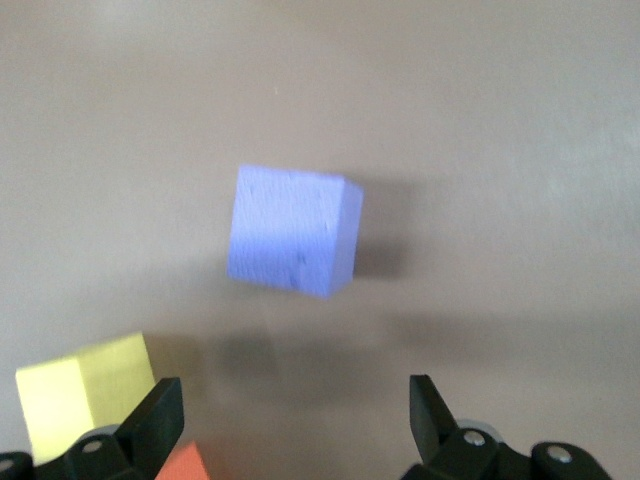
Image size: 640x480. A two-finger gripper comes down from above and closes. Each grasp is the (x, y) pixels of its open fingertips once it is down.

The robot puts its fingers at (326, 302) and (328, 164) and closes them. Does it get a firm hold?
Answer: Yes

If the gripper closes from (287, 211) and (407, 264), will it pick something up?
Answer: No

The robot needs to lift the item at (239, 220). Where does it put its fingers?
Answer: [[292, 300], [305, 155]]

